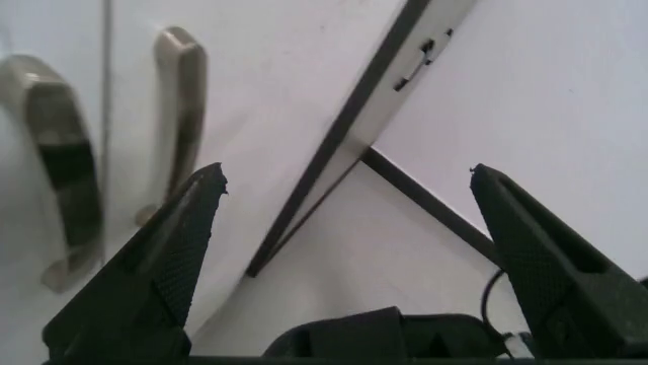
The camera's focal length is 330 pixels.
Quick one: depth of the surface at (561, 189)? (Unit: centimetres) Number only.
85.9

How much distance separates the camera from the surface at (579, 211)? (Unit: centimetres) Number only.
85.8

